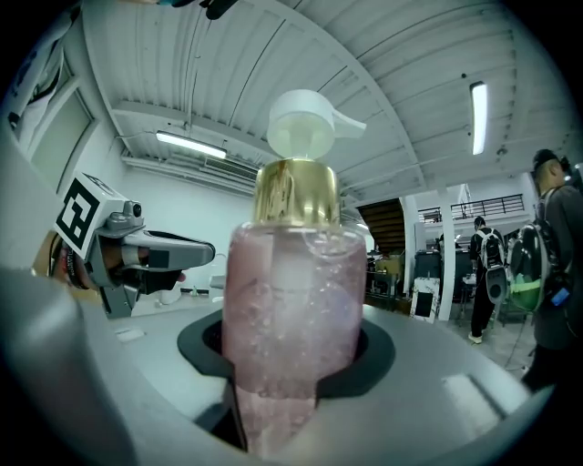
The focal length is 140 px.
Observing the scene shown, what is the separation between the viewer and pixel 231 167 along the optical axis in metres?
2.344

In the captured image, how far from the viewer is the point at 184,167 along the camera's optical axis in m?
2.161

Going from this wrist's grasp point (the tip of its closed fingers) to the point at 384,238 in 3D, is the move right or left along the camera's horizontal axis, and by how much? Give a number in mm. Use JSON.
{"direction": "right", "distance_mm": 3043}

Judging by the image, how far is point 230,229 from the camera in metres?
2.971

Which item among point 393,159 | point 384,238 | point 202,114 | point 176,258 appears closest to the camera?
point 176,258

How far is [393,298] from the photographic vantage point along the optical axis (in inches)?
87.76

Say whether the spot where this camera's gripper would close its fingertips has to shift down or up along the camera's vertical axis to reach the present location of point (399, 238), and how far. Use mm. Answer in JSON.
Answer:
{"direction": "down", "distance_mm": 169}

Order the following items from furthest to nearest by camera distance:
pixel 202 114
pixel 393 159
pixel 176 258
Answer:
pixel 393 159, pixel 202 114, pixel 176 258

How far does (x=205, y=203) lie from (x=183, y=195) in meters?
0.511

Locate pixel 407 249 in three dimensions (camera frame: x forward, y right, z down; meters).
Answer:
(2.503, 2.582, 0.422)

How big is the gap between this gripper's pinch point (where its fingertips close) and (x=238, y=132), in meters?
2.286

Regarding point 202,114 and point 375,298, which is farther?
point 375,298

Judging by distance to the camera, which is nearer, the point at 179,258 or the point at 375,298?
the point at 179,258

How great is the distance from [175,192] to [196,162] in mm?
791

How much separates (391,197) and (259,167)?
2991 millimetres

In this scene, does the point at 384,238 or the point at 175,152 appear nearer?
the point at 175,152

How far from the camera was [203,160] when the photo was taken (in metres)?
2.341

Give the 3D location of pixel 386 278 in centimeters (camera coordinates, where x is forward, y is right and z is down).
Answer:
(224.0, 182.2, 90.0)

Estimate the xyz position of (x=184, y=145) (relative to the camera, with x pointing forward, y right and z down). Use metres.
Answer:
(1.528, -1.557, -1.257)

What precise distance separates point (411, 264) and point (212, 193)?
4717 millimetres

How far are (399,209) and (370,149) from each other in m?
2.206

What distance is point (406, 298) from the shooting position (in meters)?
2.122

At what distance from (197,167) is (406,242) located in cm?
470.4

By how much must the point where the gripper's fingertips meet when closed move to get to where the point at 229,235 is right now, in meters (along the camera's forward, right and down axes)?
(2.842, -1.380, 0.048)

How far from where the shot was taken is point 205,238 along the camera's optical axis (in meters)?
2.665

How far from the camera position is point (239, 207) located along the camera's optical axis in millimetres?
3127

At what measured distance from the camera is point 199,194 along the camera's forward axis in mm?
2642
